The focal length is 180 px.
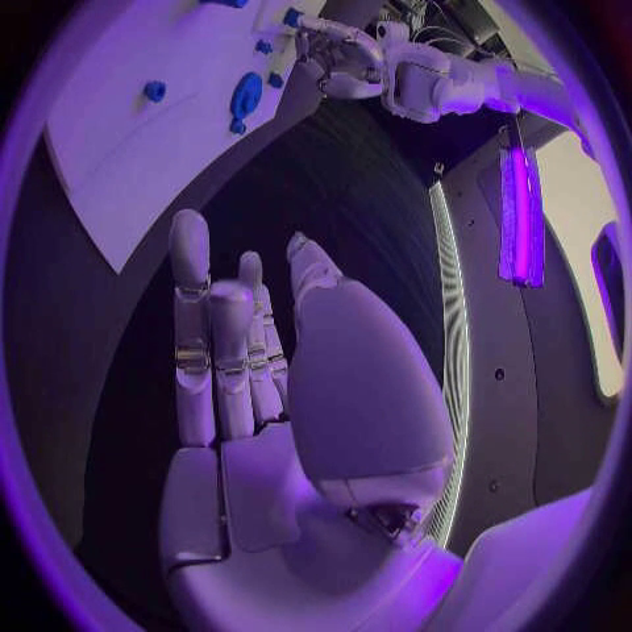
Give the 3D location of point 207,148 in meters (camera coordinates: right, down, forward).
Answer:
(-0.142, -0.184, 0.177)

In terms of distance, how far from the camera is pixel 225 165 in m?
0.26

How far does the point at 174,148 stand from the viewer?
0.402ft

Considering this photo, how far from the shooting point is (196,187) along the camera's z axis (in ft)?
0.71

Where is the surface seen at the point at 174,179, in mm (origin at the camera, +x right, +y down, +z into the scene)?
(-166, -132, 153)

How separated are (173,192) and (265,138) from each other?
0.30 m

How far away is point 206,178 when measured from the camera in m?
0.23

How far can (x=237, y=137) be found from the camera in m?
0.23

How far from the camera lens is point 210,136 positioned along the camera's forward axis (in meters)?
0.17

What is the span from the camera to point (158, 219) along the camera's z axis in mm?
167

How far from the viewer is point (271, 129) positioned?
1.137 feet

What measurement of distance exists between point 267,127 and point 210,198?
7.81 inches

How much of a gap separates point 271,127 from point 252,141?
8.4 cm

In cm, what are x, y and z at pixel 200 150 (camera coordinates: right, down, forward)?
(-14.5, -17.4, 16.8)

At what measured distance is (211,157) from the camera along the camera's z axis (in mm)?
199
